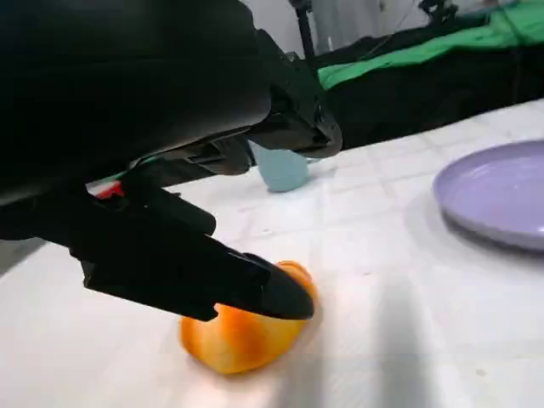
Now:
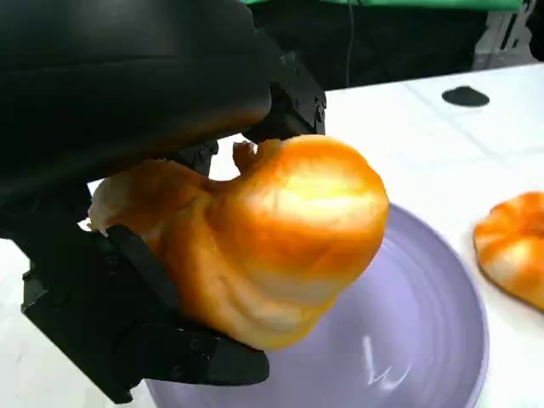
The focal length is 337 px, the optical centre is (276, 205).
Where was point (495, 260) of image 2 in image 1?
out of view
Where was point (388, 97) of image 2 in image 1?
out of view
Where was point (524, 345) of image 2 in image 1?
out of view
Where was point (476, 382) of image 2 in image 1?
out of view
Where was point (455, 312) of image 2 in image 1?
out of view
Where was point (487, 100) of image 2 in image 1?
out of view
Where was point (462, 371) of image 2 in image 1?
out of view
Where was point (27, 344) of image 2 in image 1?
[355, 238]
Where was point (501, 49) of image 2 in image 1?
out of view
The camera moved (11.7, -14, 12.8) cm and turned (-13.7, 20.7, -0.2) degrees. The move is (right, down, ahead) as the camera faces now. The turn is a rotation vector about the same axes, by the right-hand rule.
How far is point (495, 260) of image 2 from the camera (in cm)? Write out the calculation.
In image 1: out of view, so can't triangulate
Depth by eye ≈ 21.7 cm
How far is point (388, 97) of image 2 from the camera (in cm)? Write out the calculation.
In image 1: out of view, so can't triangulate
Depth by eye ≈ 47.0 cm
